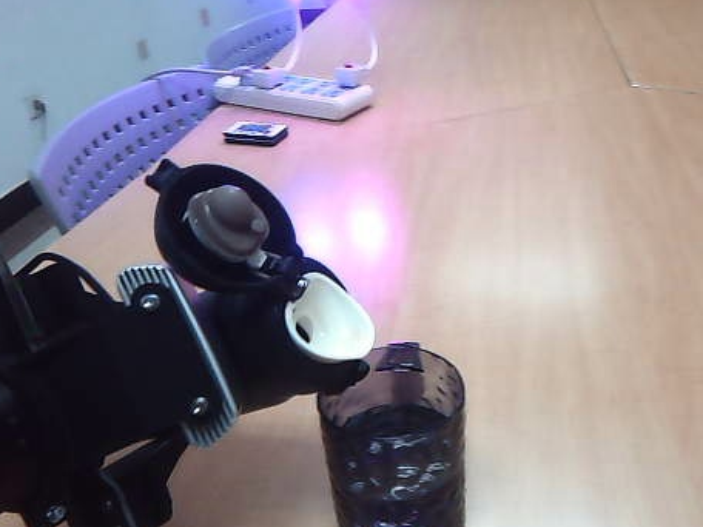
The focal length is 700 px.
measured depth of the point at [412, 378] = 39.0 centimetres
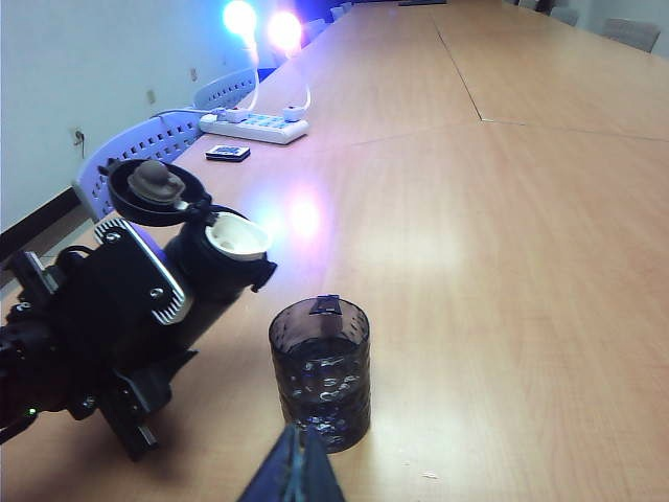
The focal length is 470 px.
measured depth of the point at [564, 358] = 45.2 centimetres
